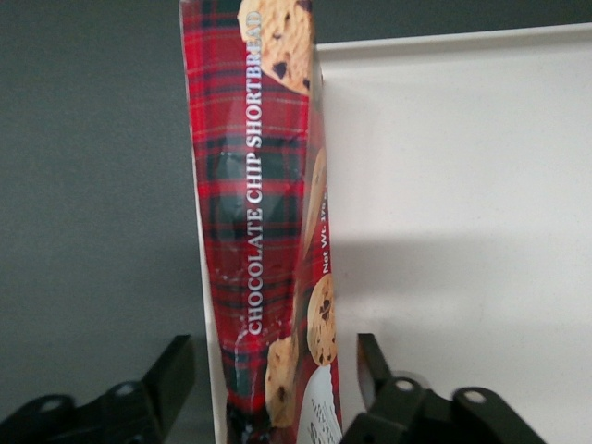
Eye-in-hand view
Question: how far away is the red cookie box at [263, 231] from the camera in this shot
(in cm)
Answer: 9 centimeters

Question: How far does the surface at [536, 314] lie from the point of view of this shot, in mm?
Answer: 197 millimeters

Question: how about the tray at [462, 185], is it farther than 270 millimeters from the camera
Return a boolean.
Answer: False

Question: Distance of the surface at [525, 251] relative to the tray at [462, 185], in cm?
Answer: 5 centimeters

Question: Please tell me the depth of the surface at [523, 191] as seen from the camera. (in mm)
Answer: 194 millimeters

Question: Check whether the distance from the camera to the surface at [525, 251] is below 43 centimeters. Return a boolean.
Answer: True

